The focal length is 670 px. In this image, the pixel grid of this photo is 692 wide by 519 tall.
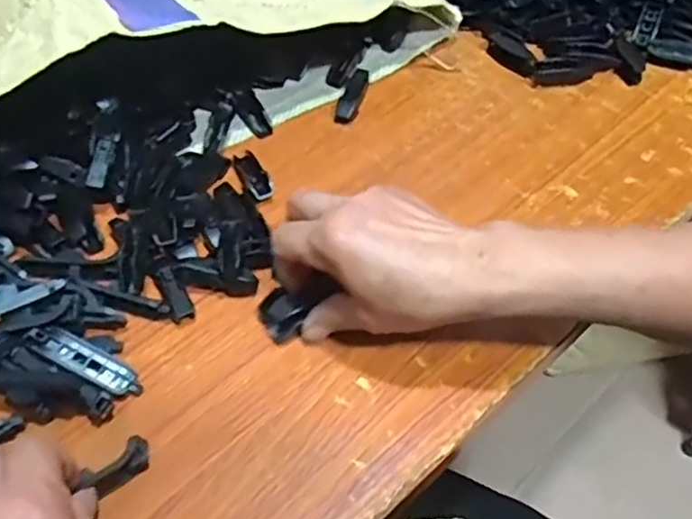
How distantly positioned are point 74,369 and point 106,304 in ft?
0.17

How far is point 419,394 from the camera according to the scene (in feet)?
1.30

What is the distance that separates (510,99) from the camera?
54.6 centimetres

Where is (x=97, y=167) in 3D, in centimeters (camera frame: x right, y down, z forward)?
(-17.6, -6.5, 46.9)

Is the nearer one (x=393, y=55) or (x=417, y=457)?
(x=417, y=457)

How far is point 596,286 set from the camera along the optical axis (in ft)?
1.10

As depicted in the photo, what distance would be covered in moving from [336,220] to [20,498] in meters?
0.20

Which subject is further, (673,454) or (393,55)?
(673,454)

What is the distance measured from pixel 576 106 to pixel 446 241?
25.1 centimetres

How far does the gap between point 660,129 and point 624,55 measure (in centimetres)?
7.6

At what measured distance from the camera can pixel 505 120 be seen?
53.3 centimetres

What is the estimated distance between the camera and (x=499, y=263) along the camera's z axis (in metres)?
0.34

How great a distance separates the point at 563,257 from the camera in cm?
34.4

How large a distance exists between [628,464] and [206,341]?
0.80 m

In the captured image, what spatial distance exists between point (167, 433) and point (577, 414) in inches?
30.82

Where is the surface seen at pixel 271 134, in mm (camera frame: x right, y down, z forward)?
(-59, -99, 527)

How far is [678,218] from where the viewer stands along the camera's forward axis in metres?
0.46

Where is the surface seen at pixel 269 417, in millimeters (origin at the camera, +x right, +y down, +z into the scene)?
(-45, 93, 393)

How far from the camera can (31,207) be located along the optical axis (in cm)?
44.2

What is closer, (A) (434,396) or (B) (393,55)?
(A) (434,396)

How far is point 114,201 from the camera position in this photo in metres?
0.48

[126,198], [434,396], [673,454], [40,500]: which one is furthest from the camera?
[673,454]

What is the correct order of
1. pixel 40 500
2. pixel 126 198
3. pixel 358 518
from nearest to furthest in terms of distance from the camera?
pixel 40 500 < pixel 358 518 < pixel 126 198
